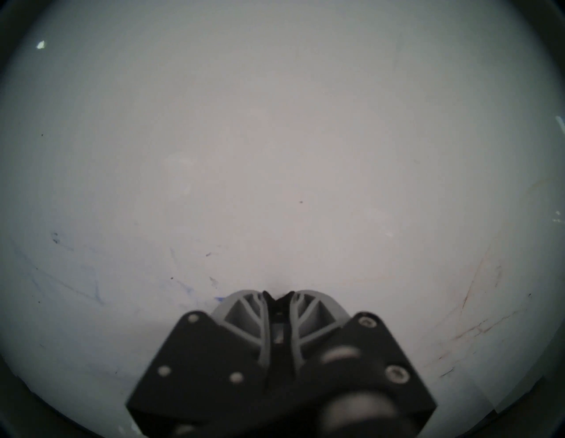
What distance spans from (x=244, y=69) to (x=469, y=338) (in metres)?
0.25

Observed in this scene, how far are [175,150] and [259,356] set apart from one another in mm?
79

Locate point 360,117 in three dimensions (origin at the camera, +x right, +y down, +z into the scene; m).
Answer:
(0.032, -0.040, 0.083)

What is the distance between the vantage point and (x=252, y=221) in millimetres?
92

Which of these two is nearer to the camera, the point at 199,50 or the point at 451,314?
the point at 199,50

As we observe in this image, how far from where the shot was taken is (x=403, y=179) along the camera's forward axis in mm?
94

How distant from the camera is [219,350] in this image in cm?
6.2

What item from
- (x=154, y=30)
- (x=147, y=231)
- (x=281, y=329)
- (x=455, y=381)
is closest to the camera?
(x=154, y=30)

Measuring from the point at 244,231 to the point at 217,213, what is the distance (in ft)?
0.04

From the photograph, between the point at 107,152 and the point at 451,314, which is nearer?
the point at 107,152

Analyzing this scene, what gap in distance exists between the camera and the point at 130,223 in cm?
8.6

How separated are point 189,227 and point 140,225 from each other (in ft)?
0.07

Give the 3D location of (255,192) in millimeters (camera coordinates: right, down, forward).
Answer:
(-10, -10, 88)

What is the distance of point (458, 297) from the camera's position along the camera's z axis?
0.418 feet

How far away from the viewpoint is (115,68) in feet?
0.21

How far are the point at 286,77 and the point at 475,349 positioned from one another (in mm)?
277

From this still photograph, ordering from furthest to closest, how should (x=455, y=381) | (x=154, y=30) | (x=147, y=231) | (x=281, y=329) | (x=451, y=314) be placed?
(x=455, y=381)
(x=451, y=314)
(x=281, y=329)
(x=147, y=231)
(x=154, y=30)

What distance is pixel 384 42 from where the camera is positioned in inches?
2.88

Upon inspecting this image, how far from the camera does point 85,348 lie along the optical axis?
0.11 m

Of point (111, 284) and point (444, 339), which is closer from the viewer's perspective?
point (111, 284)

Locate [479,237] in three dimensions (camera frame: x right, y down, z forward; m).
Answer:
(0.120, 0.012, 0.112)

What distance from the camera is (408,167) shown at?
0.09m

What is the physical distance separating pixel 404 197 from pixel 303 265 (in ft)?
0.19
